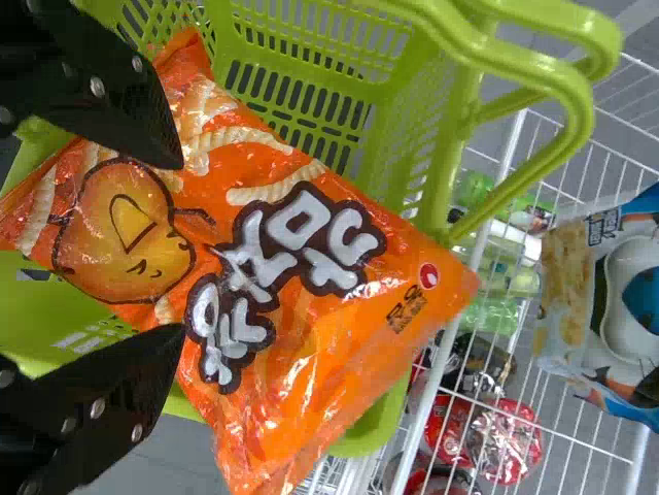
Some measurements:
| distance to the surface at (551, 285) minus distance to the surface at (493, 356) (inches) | -8.9 |
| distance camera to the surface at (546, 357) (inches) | 16.1 |
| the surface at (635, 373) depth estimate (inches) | 12.9 |
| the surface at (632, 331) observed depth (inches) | 13.2 |
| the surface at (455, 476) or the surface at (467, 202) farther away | surface at (467, 202) |
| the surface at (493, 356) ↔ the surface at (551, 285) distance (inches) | 10.5 |
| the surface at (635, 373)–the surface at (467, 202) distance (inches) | 16.6 |
